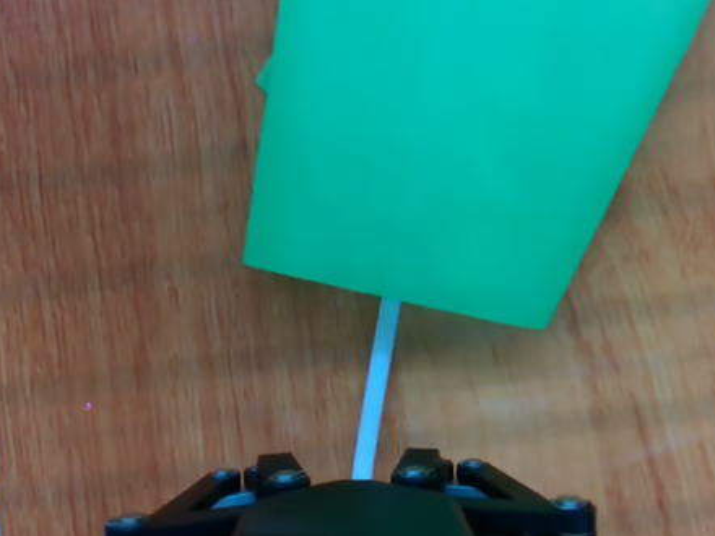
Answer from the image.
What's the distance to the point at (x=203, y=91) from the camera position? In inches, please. I'd estimate 11.2 in.
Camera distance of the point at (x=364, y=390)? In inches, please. I'd say 11.2 in.
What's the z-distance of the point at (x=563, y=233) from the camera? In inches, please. Around 10.3 in.
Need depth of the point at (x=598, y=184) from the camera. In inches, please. 10.3 in, roughly.
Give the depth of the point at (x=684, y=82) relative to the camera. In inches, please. Around 11.0 in.
